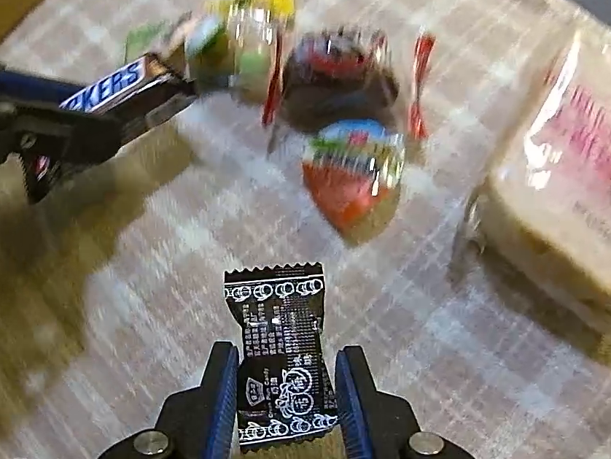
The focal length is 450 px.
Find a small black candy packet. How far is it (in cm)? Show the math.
Pixel: (283, 360)
Opposite edges: (272, 266), (290, 443)
Apparent span = sqrt((290 - 272)^2 + (443 - 266)^2) = 178 px
Physical span ≈ 4.9 cm
Distance from the camera = focal length * physical span / apparent span = 450 * 4.9 / 178 = 12.4 cm
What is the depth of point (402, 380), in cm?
15.2
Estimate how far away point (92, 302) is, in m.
0.175
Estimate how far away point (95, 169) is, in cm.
19.7
